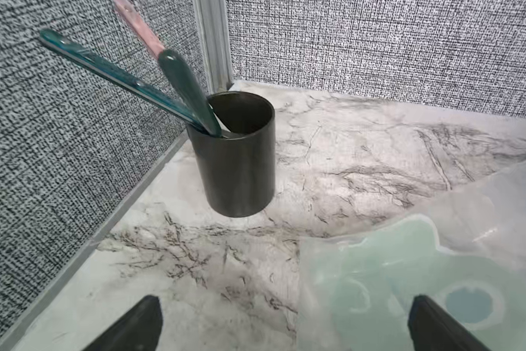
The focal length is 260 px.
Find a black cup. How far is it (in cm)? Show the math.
Location: (235, 161)
Edges: (196, 154), (274, 153)
Apparent size = sqrt((274 - 196)^2 + (154 - 153)^2) = 78 px
Actual size: about 7.2 cm
Distance from the camera = focal length * actual size / apparent size = 260 * 7.2 / 78 = 24.0 cm
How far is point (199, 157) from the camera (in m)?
0.234
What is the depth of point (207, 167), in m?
0.235
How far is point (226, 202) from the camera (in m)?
0.257
